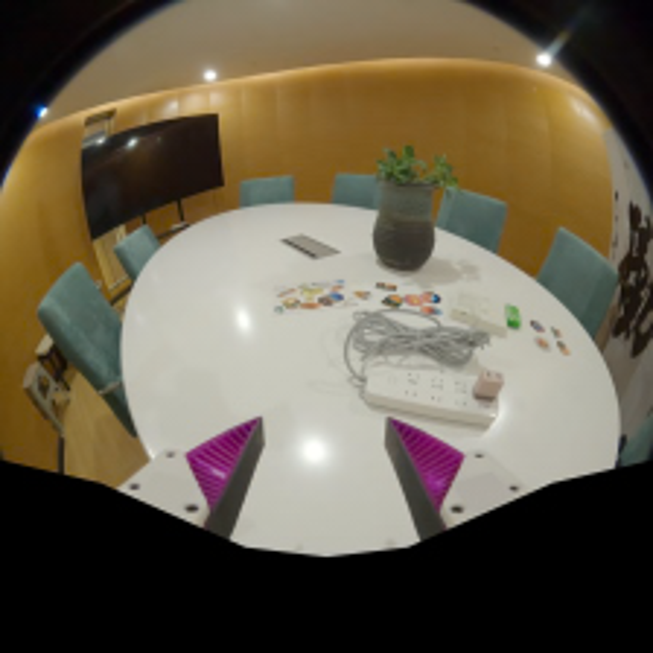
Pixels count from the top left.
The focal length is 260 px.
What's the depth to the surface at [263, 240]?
43.3 in.
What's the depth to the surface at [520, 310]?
23.0 in.
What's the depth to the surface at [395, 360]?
18.5 in.
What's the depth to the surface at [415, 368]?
17.7 in.
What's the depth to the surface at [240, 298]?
26.8 in.
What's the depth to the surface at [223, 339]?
21.4 in.
